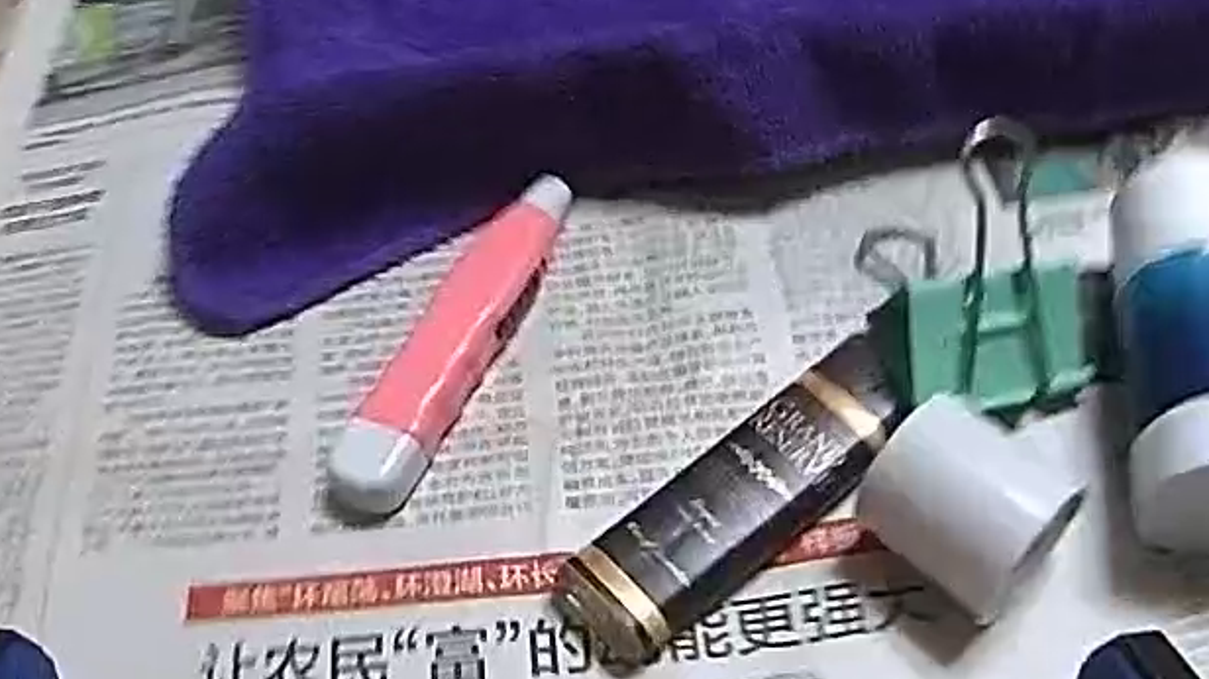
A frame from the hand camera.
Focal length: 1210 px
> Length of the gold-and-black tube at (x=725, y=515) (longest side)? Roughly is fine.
That's around 0.08 m.
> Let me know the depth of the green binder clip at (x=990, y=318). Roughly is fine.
0.22 m from the camera.
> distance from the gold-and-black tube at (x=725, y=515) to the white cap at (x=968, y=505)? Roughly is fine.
It's about 0.04 m.
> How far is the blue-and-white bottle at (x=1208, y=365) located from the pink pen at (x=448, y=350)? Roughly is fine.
Around 0.15 m, point to point.
